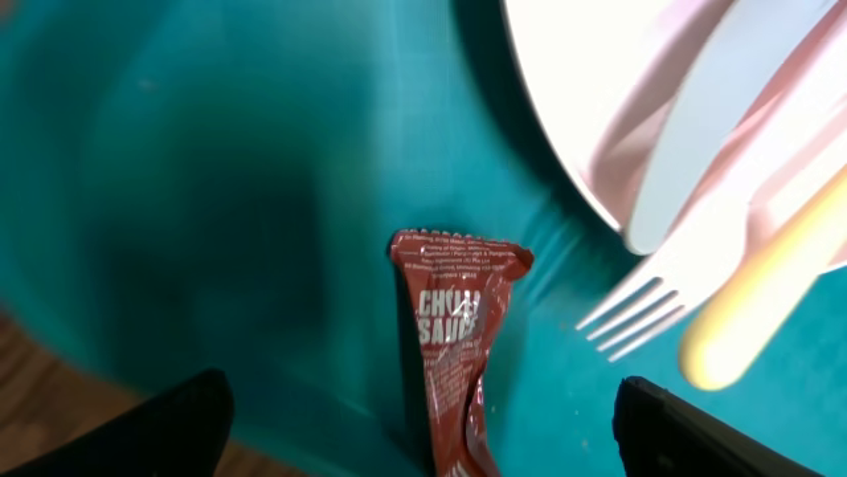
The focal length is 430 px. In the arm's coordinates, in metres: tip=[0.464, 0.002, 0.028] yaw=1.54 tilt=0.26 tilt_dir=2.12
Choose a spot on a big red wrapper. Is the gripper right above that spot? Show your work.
Big red wrapper: at (463, 269)
Where the gripper would land: (399, 326)
Error right in the image ≈ 0.014 m
Error up in the image ≈ 0.021 m
Image right, in the arm's axes = (cos(yaw), sin(yaw)) = (cos(1.54), sin(1.54)) = (0.031, 1.000)
Image up, in the arm's axes = (-sin(yaw), cos(yaw)) = (-1.000, 0.031)
Move = error right * image right + error up * image up = 0.014 * (0.031, 1.000) + 0.021 * (-1.000, 0.031) = (-0.021, 0.015) m
Target = tip + move = (0.464, 0.002) + (-0.021, 0.015) = (0.443, 0.017) m
Distance to move = sqrt((-0.021)^2 + 0.015^2) = 0.026 m
Lined up (within 0.02 m)? 0.026 >= 0.02, so no
